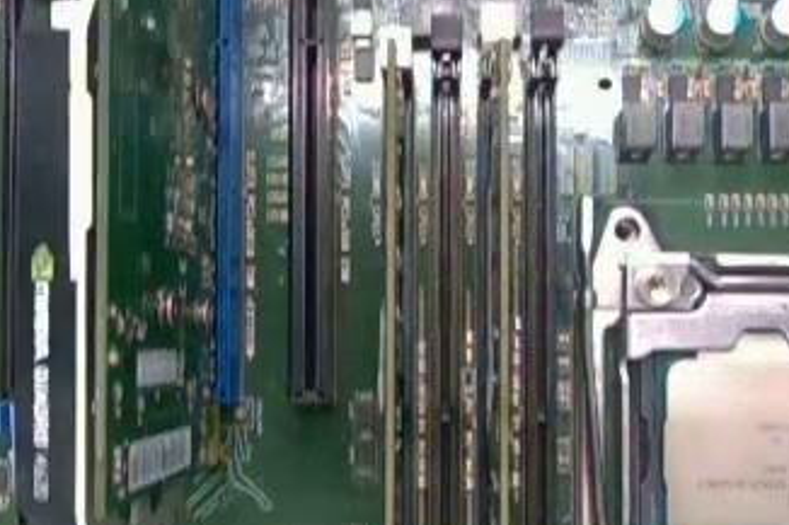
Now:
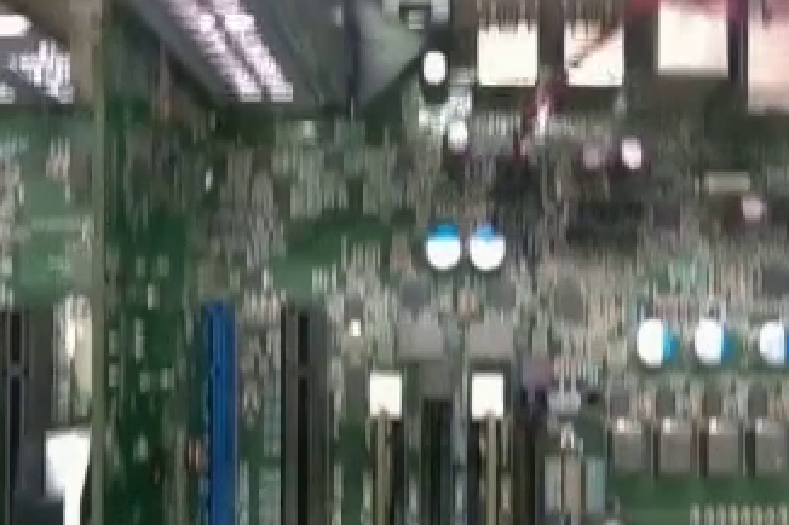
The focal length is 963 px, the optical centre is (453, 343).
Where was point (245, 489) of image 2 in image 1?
[253, 175]
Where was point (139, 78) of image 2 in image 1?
out of view
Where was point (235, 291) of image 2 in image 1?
out of view
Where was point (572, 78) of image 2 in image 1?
out of view
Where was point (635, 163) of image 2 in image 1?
out of view
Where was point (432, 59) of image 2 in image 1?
out of view
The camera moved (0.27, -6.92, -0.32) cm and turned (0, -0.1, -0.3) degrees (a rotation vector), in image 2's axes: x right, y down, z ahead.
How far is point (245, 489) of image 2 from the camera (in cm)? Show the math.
Same point in image 1: (253, 175)
Lens distortion: small
With the camera's turn undone = (253, 175) rotated by (0, 0.1, 0.3) degrees = (256, 174)
Disparity in y = 174 - 489 = -315 px
Pixels from centre = 174 - 343 = -169 px
Depth = (focal length × move down - pixels from centre × move ahead) / disparity = (963 × (-6.92) - (-169) × (-0.32)) / (-315) = (-6663.96 - 54.08) / (-315) = -6718.04 / (-315) = 21.3 cm
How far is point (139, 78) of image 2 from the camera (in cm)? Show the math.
Same point in image 1: out of view, so can't triangulate
Depth by eye ≈ 15.6 cm
